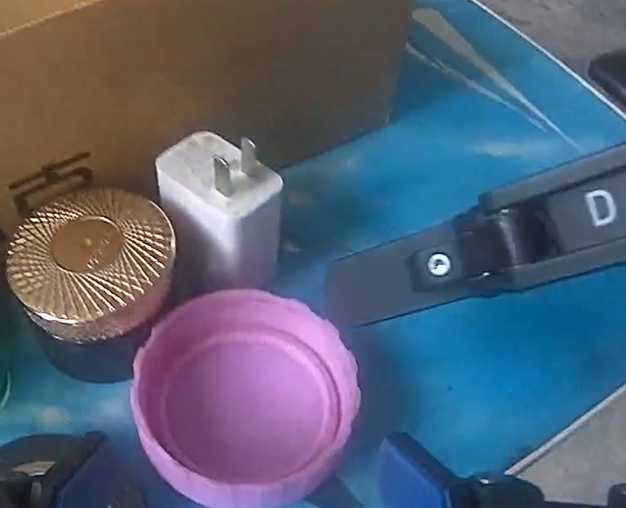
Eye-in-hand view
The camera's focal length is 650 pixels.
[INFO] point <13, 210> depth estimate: 21.6 cm
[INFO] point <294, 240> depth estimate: 27.7 cm
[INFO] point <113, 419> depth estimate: 21.7 cm
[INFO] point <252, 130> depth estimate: 27.0 cm
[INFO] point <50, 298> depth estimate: 19.3 cm
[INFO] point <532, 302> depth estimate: 26.8 cm
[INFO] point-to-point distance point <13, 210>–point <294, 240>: 11.6 cm
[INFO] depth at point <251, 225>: 22.6 cm
